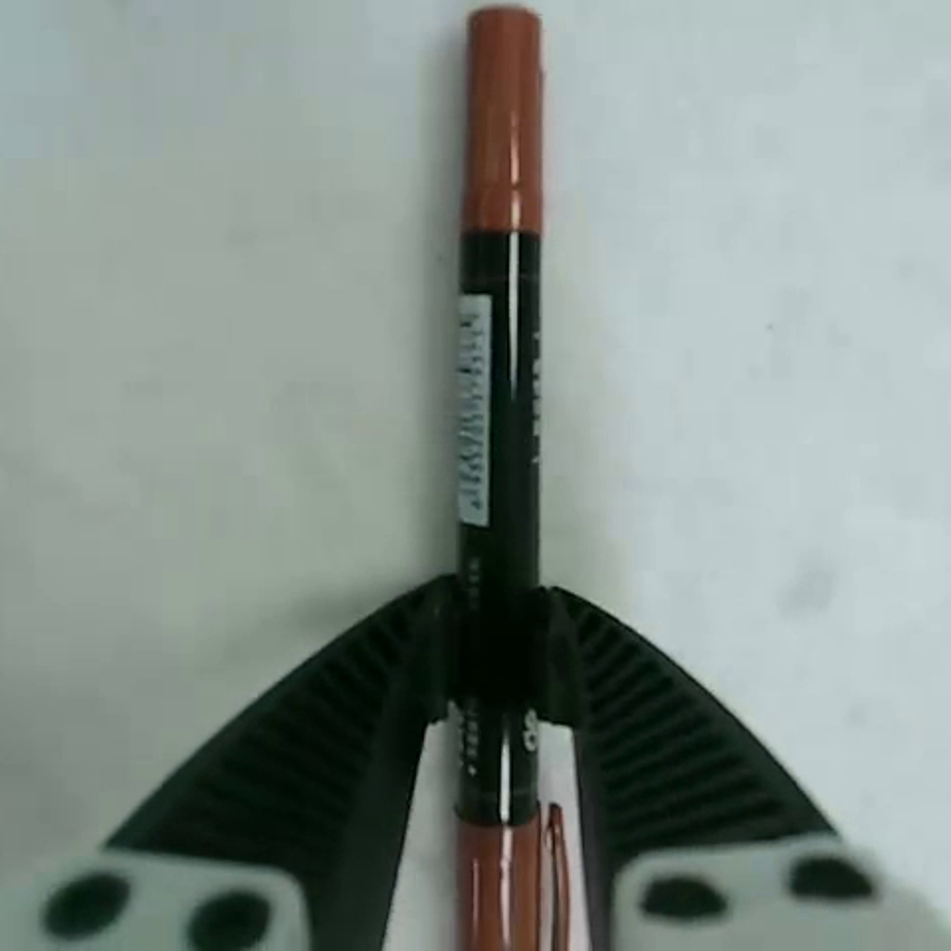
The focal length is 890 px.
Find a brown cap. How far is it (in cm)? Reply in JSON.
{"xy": [504, 34], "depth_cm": 12.6}
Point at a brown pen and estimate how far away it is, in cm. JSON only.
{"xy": [504, 833], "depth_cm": 13.1}
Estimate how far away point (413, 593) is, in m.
0.12
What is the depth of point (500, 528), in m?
0.13
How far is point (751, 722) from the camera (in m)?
0.15
